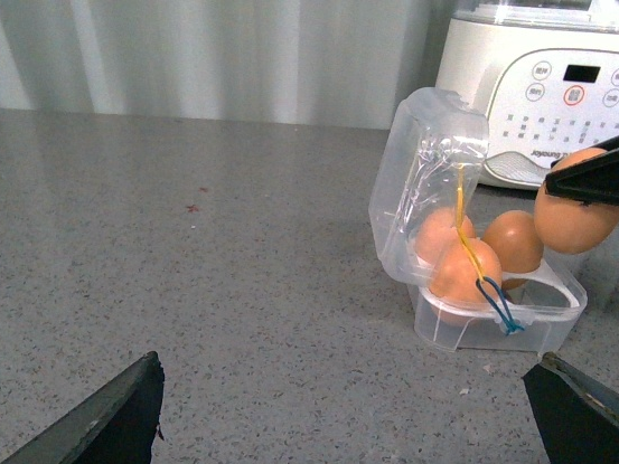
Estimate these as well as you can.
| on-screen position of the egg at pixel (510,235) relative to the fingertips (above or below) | above |
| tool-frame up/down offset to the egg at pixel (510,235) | 2.0 inches down |
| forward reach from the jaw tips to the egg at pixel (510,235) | 7.2 inches |
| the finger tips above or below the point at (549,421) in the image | above |
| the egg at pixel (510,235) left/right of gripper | right |
